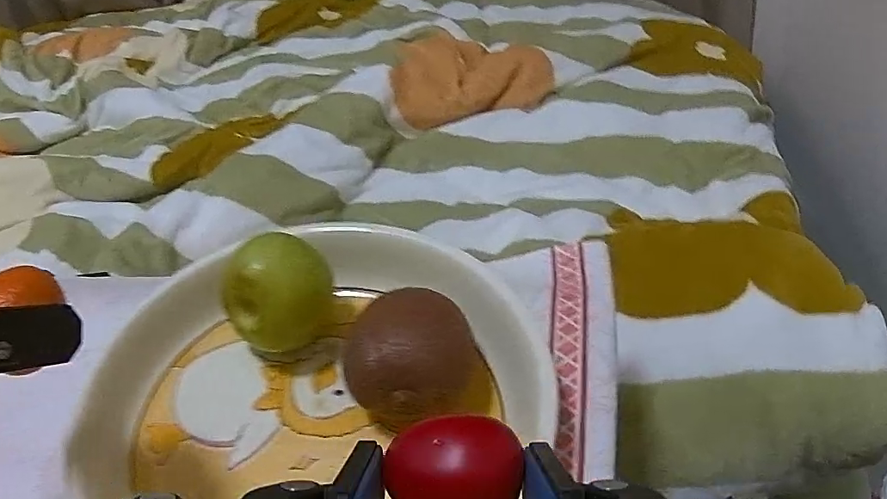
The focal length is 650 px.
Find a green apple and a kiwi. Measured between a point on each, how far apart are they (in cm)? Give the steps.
Green apple: at (279, 282), depth ≈ 26.2 cm
Kiwi: at (413, 360), depth ≈ 24.0 cm
Offset in the image plane ≈ 6.5 cm
Depth offset = 26.2 - 24.0 = 2.2 cm
Total distance = sqrt(offset in the image plane^2 + depth offset^2) = sqrt(6.5^2 + 2.2^2) = 6.9 cm
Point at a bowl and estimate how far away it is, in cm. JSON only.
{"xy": [126, 449], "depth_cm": 25.3}
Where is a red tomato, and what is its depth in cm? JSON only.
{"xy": [451, 472], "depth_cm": 13.2}
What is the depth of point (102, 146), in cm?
78.8
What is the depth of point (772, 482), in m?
0.389
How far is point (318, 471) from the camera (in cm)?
24.8
